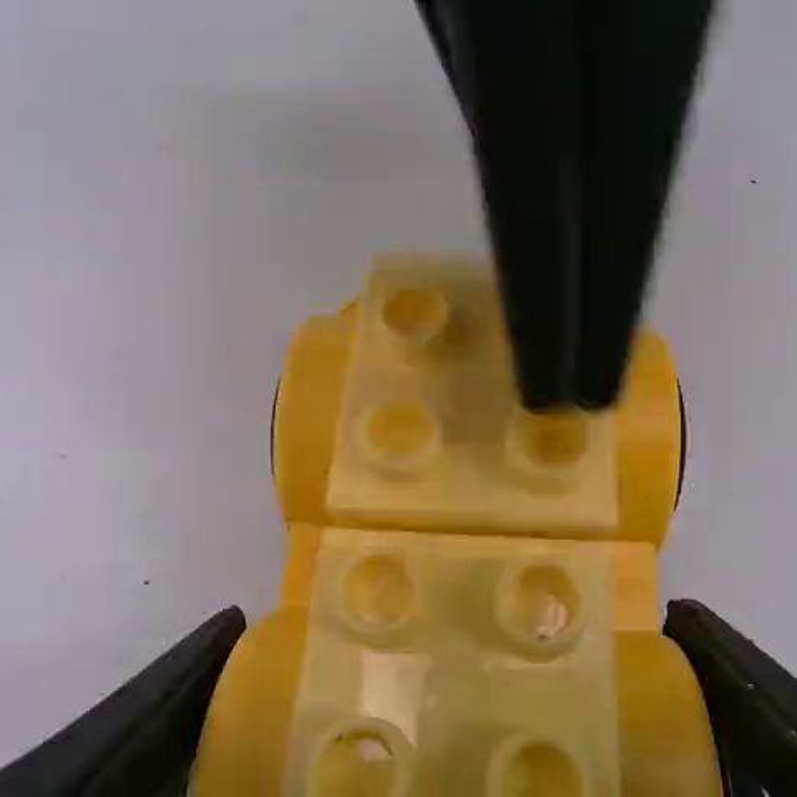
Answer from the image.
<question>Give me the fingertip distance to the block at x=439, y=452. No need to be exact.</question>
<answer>Roughly 0.03 m.</answer>
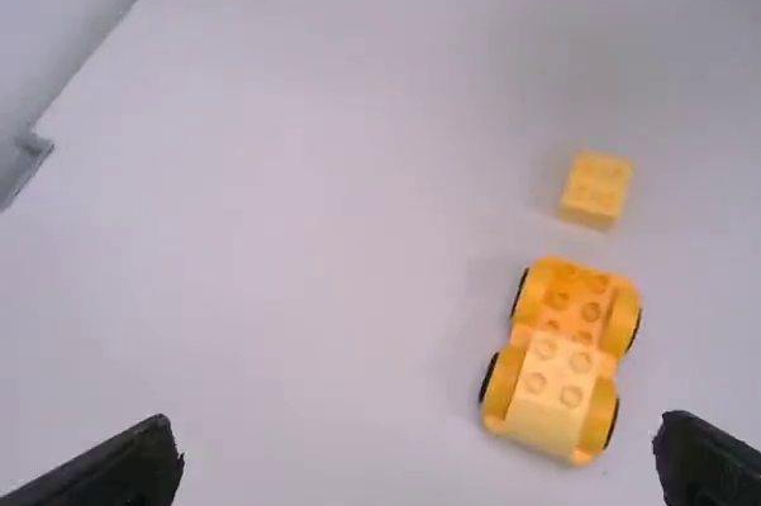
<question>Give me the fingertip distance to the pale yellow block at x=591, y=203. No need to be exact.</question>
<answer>Roughly 0.21 m.</answer>
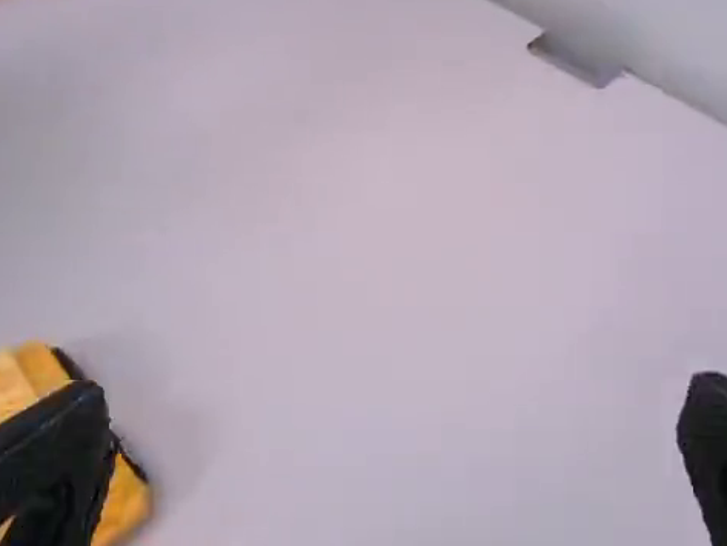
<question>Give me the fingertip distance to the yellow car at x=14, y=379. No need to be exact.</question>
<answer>Roughly 0.21 m.</answer>
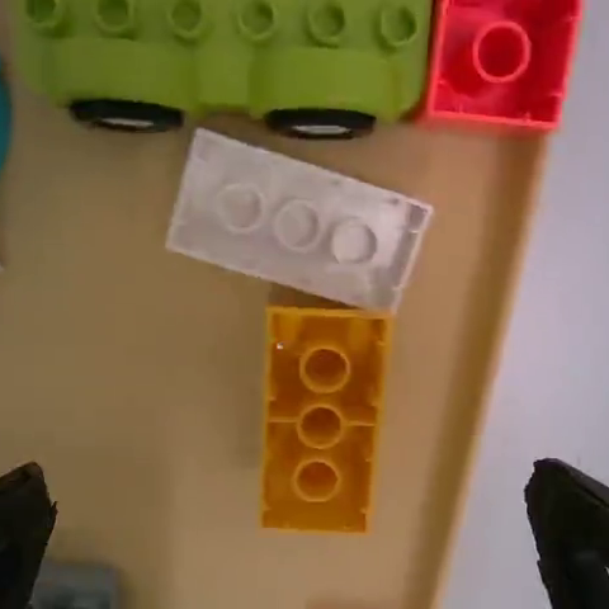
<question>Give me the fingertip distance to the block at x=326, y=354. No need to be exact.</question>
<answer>Roughly 0.05 m.</answer>
